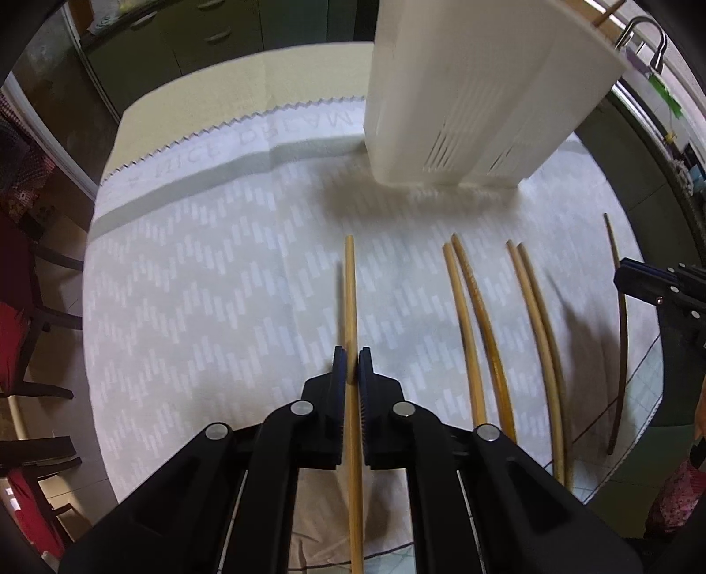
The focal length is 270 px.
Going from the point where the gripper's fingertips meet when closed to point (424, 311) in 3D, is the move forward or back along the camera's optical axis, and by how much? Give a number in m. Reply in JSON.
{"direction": "forward", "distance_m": 0.027}

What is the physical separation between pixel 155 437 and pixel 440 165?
0.843 feet

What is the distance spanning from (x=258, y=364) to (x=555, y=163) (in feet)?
1.13

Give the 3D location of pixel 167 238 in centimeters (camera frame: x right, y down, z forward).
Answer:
(-12.9, -3.6, 15.7)

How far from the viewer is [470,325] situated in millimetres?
155

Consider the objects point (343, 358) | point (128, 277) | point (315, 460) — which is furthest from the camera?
point (128, 277)

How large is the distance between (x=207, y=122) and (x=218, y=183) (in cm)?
8.8

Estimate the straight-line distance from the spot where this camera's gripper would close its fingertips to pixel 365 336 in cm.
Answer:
2.4

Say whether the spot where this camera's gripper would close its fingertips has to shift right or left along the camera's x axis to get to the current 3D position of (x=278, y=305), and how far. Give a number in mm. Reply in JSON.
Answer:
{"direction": "left", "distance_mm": 41}

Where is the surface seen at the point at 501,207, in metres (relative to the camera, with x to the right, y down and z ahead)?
(0.120, -0.066, 0.185)

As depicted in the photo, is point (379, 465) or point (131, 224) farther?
point (131, 224)

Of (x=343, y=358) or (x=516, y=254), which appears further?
(x=516, y=254)

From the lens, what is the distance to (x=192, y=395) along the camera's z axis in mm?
132

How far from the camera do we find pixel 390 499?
0.408 ft

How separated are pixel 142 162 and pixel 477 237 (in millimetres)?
294

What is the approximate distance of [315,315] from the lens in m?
0.15

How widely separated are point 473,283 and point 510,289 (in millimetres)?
33

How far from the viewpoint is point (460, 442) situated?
69 mm

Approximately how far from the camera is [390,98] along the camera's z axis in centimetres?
11.2

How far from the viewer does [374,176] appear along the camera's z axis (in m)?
0.18

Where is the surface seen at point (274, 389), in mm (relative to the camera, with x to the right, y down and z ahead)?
(-42, 55, 138)

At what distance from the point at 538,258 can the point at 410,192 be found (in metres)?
0.11

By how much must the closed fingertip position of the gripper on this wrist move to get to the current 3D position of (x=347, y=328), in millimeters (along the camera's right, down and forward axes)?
(-1, -15, 9)

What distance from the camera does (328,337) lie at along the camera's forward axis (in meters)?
0.15

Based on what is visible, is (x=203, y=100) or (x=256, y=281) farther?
(x=203, y=100)

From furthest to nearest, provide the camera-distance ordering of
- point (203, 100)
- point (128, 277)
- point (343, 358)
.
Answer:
point (203, 100), point (128, 277), point (343, 358)

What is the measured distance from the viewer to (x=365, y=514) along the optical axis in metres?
0.12
